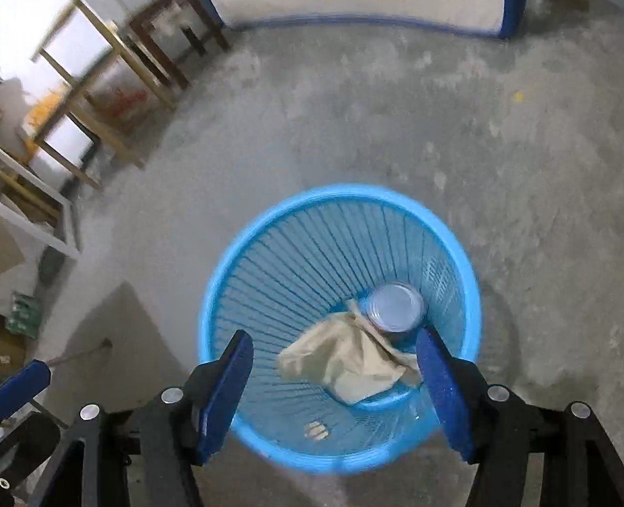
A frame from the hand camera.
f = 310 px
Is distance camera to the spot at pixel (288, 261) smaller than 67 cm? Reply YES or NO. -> YES
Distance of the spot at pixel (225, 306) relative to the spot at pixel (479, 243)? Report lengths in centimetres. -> approx. 36.4 cm
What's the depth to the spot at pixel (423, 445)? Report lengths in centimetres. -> approx. 33.1 cm
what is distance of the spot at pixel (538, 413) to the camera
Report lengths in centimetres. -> approx. 6.0 cm
